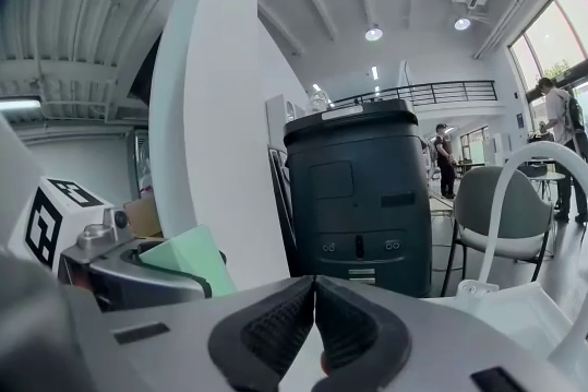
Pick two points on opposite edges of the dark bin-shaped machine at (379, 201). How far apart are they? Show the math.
Actual span ≈ 49.3 cm
Edge pixels: (294, 210), (427, 196)
Span in the image = √((427 − 294)² + (210 − 196)²) = 134 px
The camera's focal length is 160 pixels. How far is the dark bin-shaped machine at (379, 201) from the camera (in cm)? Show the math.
Depth = focal length × actual span / span in the image = 160 × 49.3 / 134 = 58.9 cm
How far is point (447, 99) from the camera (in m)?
4.131
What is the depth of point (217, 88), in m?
0.287
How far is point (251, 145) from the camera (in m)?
0.387
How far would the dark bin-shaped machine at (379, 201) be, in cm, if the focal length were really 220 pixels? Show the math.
Depth = focal length × actual span / span in the image = 220 × 49.3 / 134 = 80.9 cm
